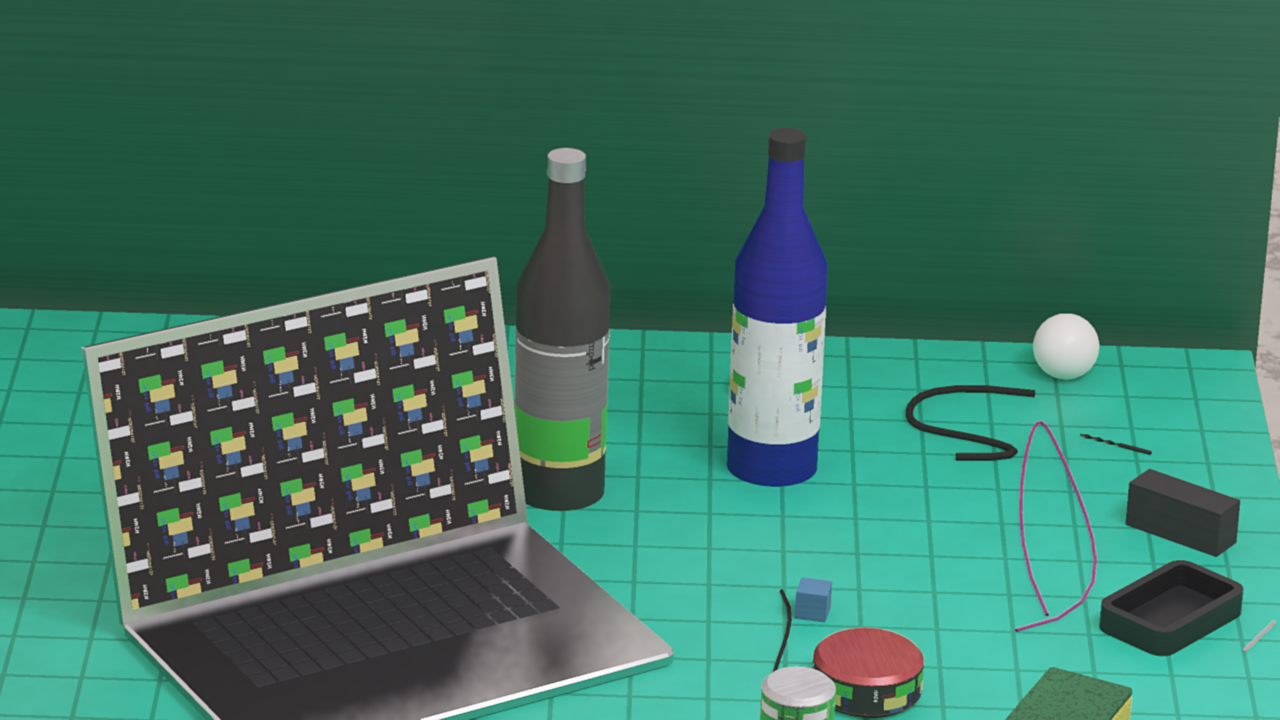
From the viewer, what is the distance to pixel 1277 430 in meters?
6.101

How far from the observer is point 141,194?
4.244 metres

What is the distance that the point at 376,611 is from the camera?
375.9cm

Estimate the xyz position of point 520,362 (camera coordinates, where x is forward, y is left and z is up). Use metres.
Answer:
(3.904, 0.097, -0.002)

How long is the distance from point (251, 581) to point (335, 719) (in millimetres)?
210

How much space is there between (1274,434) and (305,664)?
2634 mm

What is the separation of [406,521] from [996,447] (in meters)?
0.538

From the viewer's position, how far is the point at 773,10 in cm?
415.6

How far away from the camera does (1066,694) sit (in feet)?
11.894

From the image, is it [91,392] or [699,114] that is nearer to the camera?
[91,392]

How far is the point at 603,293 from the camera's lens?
3.877 meters

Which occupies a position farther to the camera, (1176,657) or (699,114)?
(699,114)

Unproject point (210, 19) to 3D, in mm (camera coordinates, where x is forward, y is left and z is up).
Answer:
(4169, 371, 294)

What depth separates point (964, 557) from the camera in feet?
12.770

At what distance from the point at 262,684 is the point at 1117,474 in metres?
0.796

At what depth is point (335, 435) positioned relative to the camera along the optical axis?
3.801 m

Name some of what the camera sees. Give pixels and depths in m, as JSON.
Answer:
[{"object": "bottle", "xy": [562, 351], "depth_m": 3.878}, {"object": "can", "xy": [871, 671], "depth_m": 3.654}]
